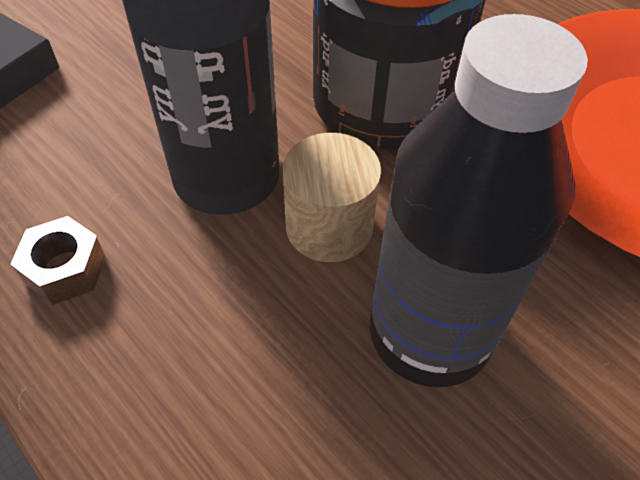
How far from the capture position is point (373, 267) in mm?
297

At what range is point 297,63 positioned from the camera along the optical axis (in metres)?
0.38

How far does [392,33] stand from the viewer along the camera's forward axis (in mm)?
274

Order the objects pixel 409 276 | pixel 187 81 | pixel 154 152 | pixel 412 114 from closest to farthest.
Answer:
pixel 409 276
pixel 187 81
pixel 412 114
pixel 154 152

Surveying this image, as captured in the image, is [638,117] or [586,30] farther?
[586,30]

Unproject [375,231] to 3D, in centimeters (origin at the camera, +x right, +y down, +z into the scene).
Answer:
(2.7, -0.4, 30.9)

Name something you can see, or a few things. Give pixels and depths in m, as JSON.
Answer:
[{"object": "nut", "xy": [54, 245], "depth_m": 0.293}]

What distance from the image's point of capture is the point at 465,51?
157mm

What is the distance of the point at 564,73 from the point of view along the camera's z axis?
6.02 inches

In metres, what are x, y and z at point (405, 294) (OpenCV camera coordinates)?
(0.029, 0.019, 0.219)

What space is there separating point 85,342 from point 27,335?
0.085ft

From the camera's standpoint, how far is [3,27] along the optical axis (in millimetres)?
362

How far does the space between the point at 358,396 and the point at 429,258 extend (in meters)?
0.09

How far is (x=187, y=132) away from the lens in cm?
26.9

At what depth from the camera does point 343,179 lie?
0.27 metres

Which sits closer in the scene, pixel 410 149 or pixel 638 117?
pixel 410 149

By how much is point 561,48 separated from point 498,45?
1.6 centimetres

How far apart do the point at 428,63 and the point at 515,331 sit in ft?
0.41
